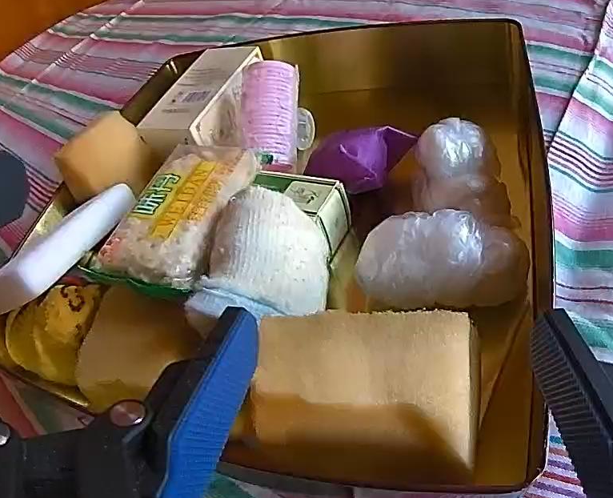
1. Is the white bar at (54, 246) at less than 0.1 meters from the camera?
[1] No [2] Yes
1
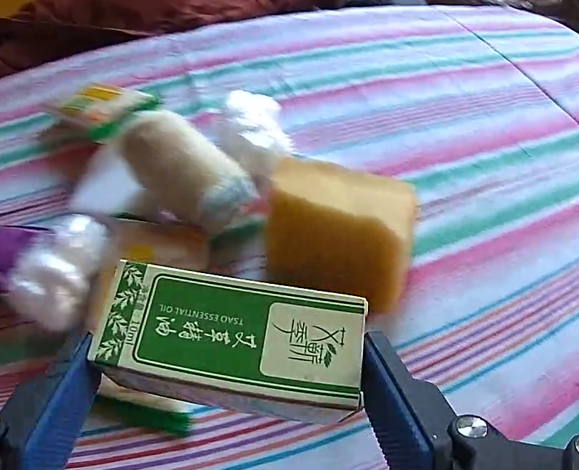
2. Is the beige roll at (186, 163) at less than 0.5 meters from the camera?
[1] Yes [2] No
1
